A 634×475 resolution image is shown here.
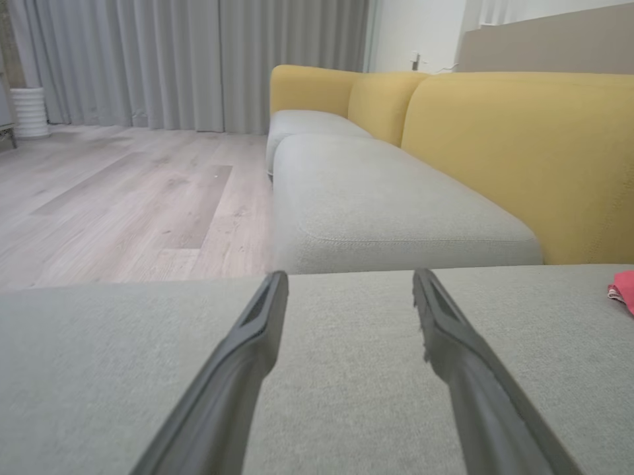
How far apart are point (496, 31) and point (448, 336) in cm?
176.5

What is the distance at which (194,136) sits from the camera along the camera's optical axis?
10.566ft

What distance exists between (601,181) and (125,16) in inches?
150.93

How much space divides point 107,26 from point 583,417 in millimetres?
4049

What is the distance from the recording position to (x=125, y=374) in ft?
0.82

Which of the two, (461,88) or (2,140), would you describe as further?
(2,140)

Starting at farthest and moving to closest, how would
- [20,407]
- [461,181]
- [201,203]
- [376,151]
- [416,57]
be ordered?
[416,57]
[201,203]
[376,151]
[461,181]
[20,407]

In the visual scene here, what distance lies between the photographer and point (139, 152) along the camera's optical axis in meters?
2.50

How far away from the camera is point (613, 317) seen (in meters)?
0.33

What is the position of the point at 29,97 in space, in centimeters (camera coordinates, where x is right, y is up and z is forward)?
(-214.8, 105.0, 254.8)

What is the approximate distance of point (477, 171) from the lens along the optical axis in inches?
38.42

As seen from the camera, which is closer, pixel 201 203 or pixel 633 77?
pixel 633 77

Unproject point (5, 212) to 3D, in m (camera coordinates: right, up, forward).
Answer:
(-1.286, 0.102, 1.402)

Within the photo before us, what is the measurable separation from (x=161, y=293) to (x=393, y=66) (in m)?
2.73

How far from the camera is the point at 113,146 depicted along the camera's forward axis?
2580mm

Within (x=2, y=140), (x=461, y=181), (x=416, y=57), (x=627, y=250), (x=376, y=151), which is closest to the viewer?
(x=627, y=250)

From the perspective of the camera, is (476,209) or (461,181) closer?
(476,209)

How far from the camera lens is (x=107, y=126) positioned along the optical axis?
11.140 ft

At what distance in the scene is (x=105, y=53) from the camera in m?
3.13

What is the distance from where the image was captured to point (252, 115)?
3554 millimetres

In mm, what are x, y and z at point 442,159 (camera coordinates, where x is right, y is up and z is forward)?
(473, 295, 1187)

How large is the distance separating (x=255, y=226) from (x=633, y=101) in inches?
48.81

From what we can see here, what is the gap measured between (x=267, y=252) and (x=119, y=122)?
120.29 inches
